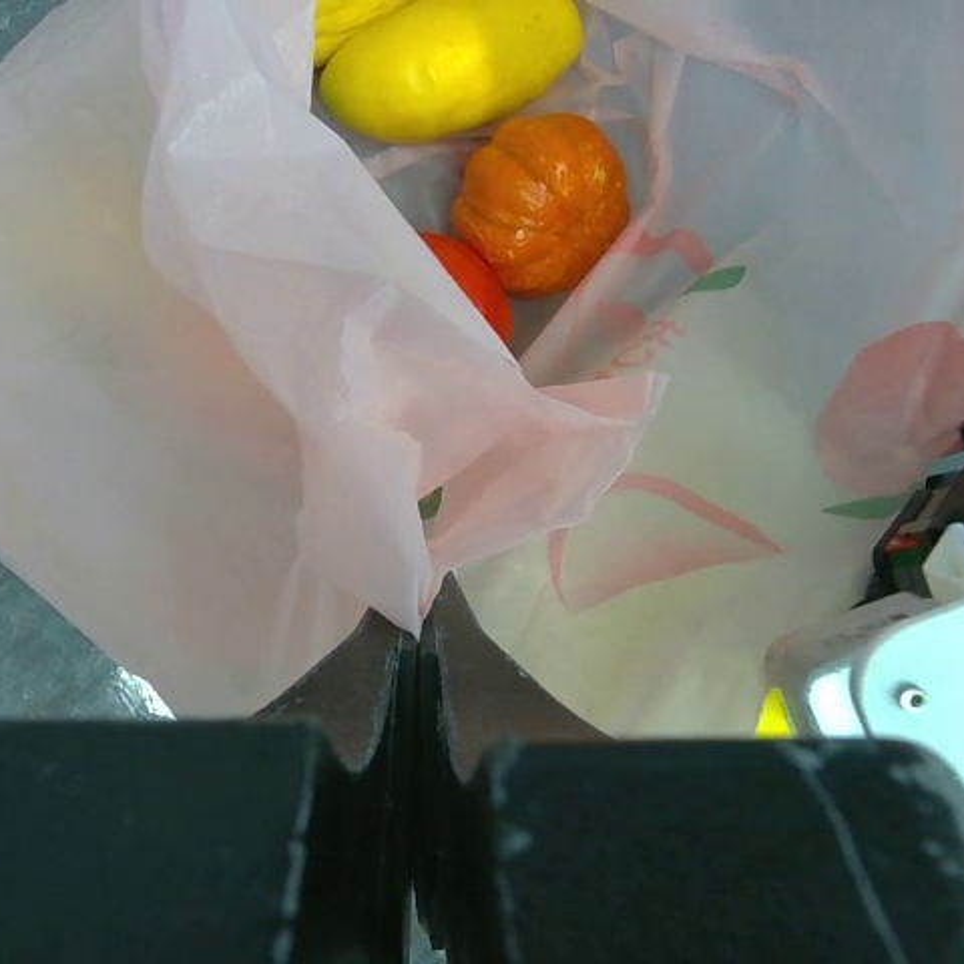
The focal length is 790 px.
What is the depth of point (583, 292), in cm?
34.5
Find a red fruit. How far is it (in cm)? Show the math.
Position in the image: (491, 296)
Edges: (443, 235), (513, 326)
Apparent size = sqrt((513 - 443)^2 + (326 - 235)^2) = 115 px
Actual size ≈ 4.8 cm
Distance from the camera = focal length * actual size / apparent size = 790 * 4.8 / 115 = 33.0 cm
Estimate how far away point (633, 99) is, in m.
0.362
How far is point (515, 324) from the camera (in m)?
0.370
